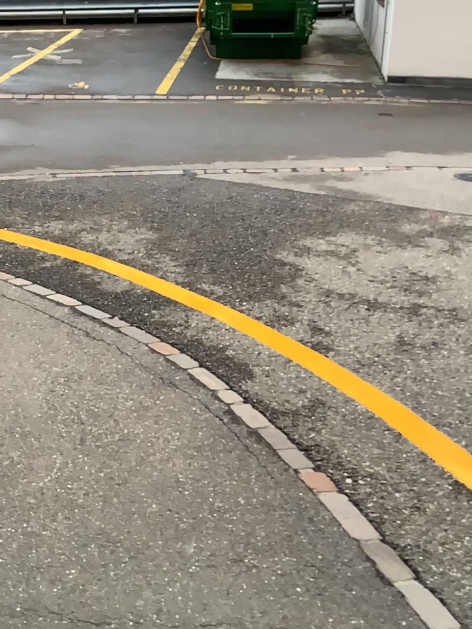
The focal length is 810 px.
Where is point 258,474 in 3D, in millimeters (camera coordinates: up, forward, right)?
(-619, 3206, 86)

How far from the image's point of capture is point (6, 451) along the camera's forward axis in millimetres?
3253

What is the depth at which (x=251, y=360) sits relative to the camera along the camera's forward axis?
410 cm

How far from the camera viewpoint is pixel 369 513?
119 inches

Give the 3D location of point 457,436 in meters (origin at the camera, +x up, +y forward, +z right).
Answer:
(-0.51, 3.51, 0.93)

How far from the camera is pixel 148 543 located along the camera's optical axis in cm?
281

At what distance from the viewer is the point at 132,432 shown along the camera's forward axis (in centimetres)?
343

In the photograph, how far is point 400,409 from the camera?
3.62 meters

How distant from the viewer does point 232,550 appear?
2801 millimetres

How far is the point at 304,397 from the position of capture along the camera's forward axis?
3786 mm

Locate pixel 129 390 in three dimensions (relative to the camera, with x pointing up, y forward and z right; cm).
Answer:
(-35, 375, -50)

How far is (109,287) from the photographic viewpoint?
15.9 ft

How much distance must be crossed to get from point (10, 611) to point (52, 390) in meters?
1.34
